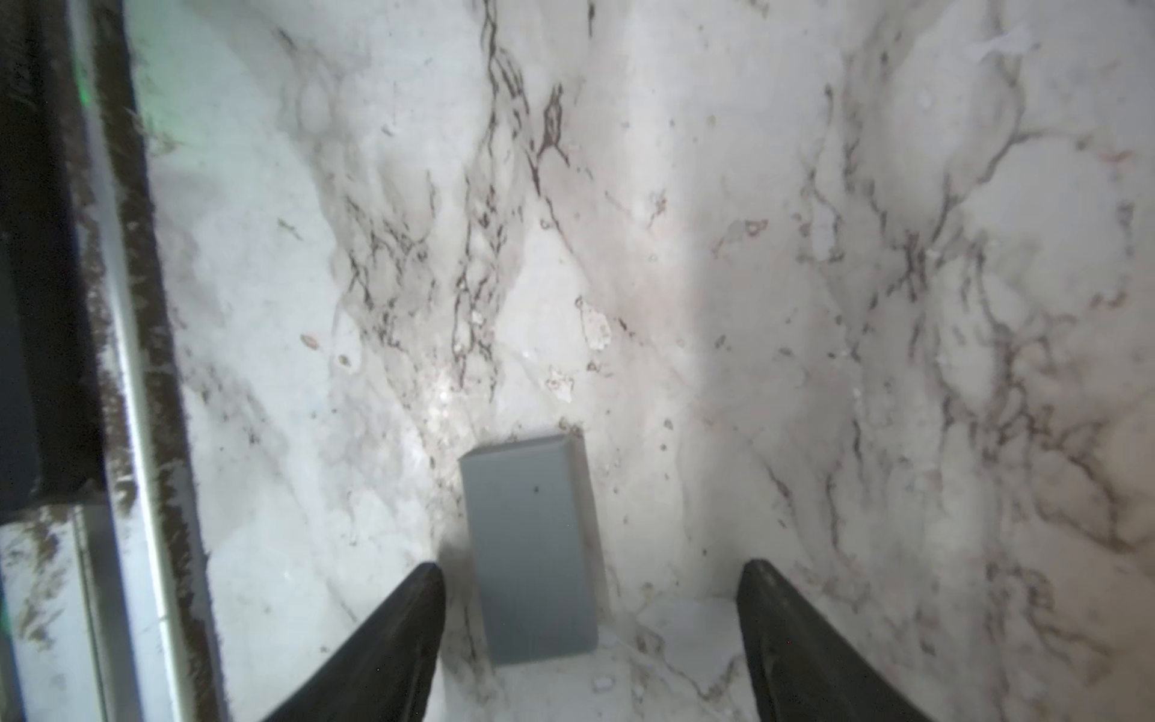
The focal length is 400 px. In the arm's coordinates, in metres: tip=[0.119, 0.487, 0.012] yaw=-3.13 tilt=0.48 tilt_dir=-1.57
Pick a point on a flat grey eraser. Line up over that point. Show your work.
Flat grey eraser: at (532, 549)
Spot straight below the gripper: (582, 589)
Error right in the image ~ -0.012 m
Error up in the image ~ 0.011 m
Image right, in the arm's axes = (cos(yaw), sin(yaw)) = (cos(-3.13), sin(-3.13)) = (-1.000, -0.012)
Image up, in the arm's axes = (-sin(yaw), cos(yaw)) = (0.012, -1.000)
Move = error right * image right + error up * image up = -0.012 * (-1.000, -0.012) + 0.011 * (0.012, -1.000) = (0.012, -0.011) m
New position = tip + move = (0.119, 0.487) + (0.012, -0.011) = (0.131, 0.476) m
Distance to move = sqrt(0.012**2 + (-0.011)**2) = 0.016 m
Already lined up (within 0.02 m)? 0.016 < 0.02, so yes
